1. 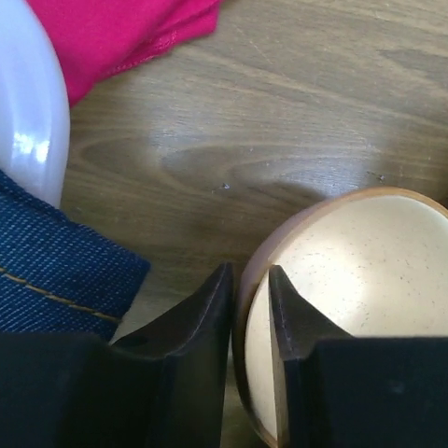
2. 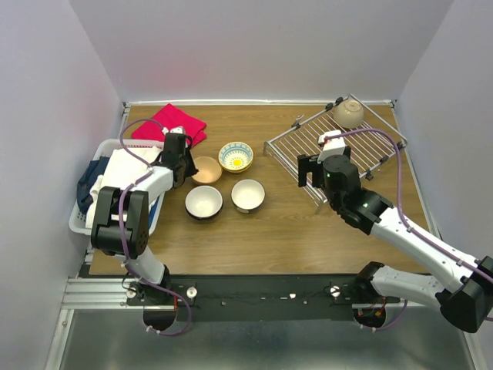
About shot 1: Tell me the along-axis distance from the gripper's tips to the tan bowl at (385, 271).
1.8 centimetres
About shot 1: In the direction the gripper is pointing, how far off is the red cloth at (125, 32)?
7.3 centimetres
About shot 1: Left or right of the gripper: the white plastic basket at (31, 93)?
Left
